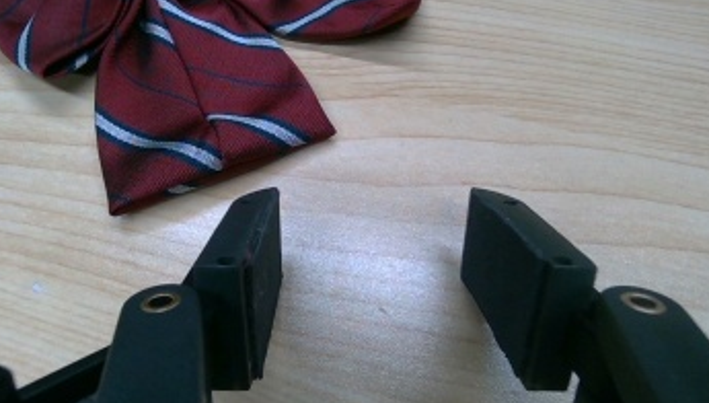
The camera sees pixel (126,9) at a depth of 14 cm.
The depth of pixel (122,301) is 11 cm.
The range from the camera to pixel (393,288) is 11 cm.
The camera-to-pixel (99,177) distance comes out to 12 cm.
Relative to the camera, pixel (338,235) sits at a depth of 12 cm.
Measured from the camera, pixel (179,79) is 13 cm away.
